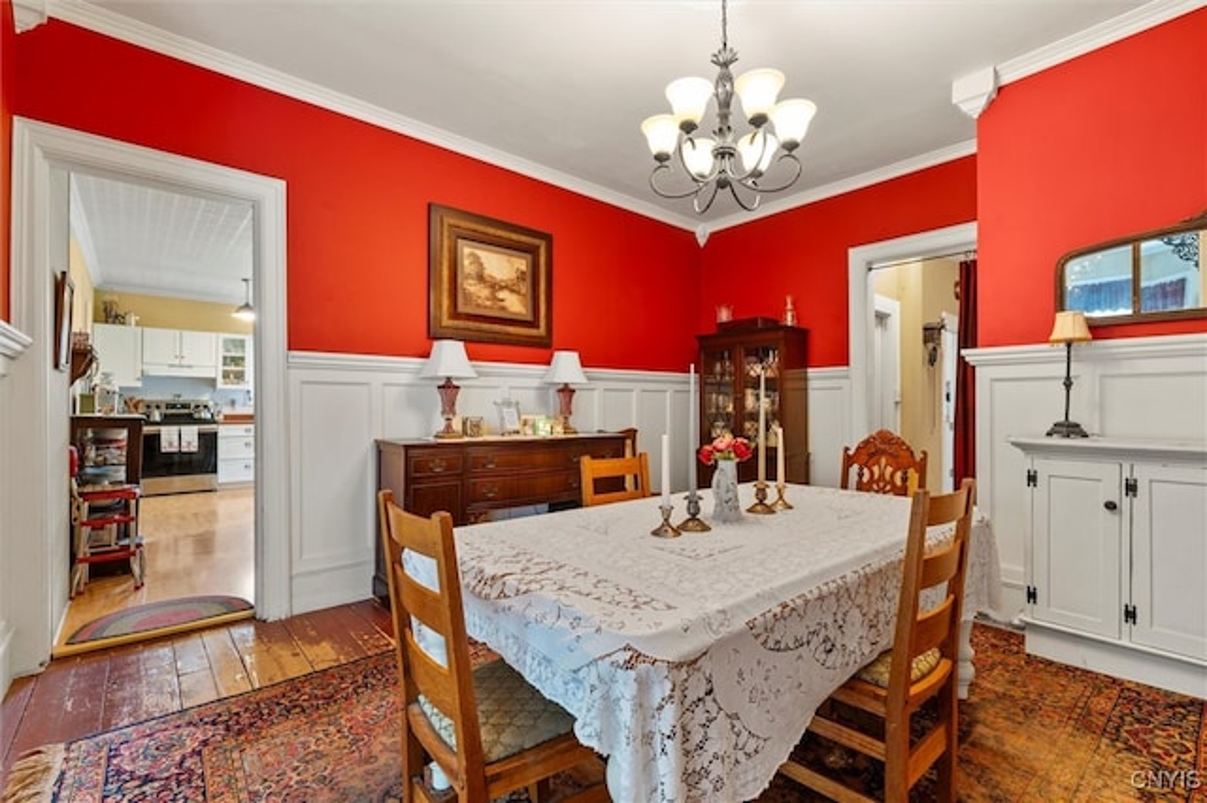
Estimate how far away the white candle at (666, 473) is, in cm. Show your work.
Opposite edges: (666, 432), (666, 505)
Real size ≈ 22.3 cm
Apparent size = 505 - 432 = 73 px
Focal length ≈ 560 px
Distance = focal length × real size / apparent size = 560 × 22.3 / 73 = 171.1 cm
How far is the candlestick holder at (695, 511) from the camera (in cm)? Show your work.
Opposite edges: (694, 489), (694, 532)
Real size ≈ 13.6 cm
Apparent size = 532 - 489 = 43 px
Distance = focal length × real size / apparent size = 560 × 13.6 / 43 = 177.1 cm
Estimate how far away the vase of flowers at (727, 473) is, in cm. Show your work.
Opposite edges: (728, 432), (713, 521)
Real size ≈ 30.6 cm
Apparent size = √((728 - 713)² + (521 - 432)²) = 90 px
Distance = focal length × real size / apparent size = 560 × 30.6 / 90 = 190.4 cm
